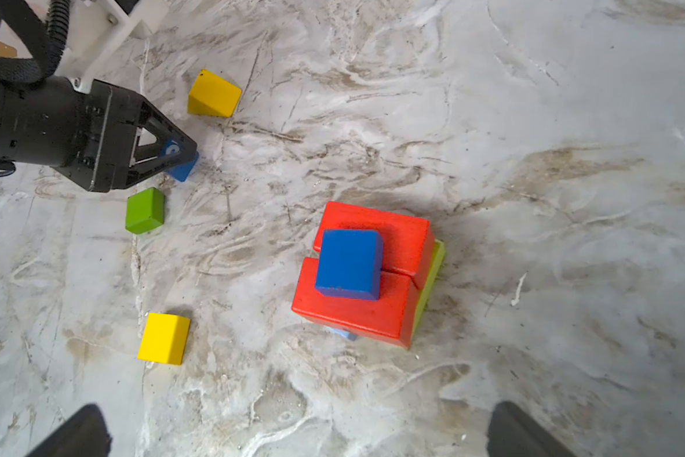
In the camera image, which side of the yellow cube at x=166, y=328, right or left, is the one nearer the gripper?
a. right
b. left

a.

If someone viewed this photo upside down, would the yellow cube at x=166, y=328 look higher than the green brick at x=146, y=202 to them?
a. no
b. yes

b.

